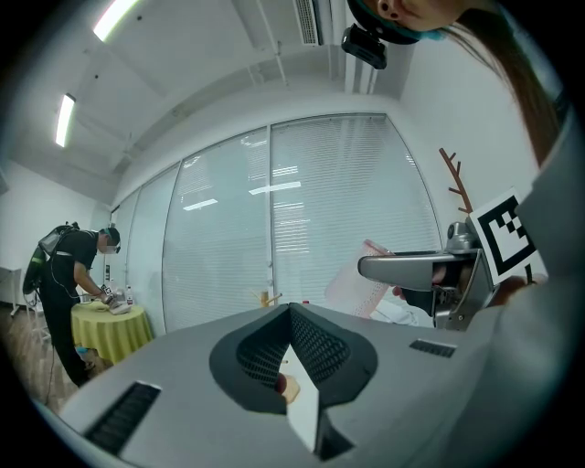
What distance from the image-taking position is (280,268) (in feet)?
2.542

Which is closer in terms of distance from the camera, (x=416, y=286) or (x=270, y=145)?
(x=416, y=286)

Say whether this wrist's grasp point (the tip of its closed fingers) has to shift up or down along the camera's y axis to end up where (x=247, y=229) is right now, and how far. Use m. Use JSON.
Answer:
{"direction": "up", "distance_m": 0.084}

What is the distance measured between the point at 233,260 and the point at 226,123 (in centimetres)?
137.5

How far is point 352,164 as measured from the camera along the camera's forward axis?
82.0cm

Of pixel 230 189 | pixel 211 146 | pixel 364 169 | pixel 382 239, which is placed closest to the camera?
pixel 382 239

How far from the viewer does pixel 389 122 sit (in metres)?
0.837

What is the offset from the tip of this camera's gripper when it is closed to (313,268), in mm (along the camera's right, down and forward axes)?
(109, 132, 632)

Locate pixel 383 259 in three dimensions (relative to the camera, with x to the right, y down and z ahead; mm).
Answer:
(95, 26, 128)

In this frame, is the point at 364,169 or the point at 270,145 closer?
the point at 364,169

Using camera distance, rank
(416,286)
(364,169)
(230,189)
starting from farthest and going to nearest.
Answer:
(230,189)
(364,169)
(416,286)

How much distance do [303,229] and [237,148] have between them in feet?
3.015

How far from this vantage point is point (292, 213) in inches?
32.52

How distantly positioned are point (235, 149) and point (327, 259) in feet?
3.736

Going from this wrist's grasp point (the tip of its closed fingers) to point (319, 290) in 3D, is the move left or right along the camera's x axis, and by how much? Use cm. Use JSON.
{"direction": "right", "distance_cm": 13.8}

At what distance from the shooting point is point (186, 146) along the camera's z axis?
117.3cm

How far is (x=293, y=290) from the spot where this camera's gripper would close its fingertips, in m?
0.679

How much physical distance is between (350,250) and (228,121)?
5.467 feet

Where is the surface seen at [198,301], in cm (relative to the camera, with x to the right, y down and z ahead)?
(-67.3, 47.8, 81.9)

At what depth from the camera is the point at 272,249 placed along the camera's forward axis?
31.53 inches

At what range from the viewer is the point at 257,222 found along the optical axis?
846 millimetres

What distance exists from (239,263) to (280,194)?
509 mm

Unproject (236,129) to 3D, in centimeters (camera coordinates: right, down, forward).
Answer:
(-53.1, -99.5, 105.8)

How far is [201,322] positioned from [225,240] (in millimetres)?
628

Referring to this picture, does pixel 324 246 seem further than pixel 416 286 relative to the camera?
Yes

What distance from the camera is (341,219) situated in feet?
2.510

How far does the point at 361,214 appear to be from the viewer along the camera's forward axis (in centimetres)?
75.0
